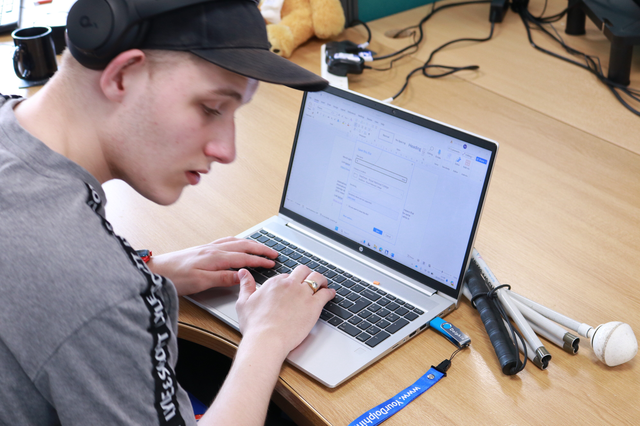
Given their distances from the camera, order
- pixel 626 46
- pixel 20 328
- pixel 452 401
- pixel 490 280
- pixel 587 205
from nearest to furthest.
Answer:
pixel 20 328
pixel 452 401
pixel 490 280
pixel 587 205
pixel 626 46

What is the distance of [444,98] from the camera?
141cm

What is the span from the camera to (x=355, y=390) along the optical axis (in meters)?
0.70

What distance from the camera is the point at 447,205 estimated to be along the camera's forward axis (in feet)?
2.66

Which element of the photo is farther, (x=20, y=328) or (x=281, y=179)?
(x=281, y=179)

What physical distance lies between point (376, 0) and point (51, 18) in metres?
1.02

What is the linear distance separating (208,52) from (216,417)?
1.34 ft

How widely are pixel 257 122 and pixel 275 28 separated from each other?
420 mm

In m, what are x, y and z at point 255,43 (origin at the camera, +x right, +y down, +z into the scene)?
(-0.07, -0.18, 0.60)

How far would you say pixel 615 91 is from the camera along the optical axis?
4.57 feet

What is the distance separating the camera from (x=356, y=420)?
2.16 feet

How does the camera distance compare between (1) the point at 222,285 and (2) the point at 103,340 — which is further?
(1) the point at 222,285

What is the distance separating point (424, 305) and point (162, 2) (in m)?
0.54

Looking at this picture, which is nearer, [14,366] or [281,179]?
[14,366]

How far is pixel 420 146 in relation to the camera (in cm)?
83

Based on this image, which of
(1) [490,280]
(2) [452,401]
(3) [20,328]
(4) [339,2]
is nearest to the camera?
(3) [20,328]

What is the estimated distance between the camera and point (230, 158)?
66 centimetres

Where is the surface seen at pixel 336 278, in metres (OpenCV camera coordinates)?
(0.03, 0.10, 0.88)

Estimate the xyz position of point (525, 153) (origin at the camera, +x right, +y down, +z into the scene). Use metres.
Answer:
(0.45, -0.13, 1.20)

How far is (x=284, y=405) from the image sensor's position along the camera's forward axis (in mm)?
771

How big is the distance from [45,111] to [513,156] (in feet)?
3.03

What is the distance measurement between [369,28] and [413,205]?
1.12m

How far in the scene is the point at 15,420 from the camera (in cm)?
54
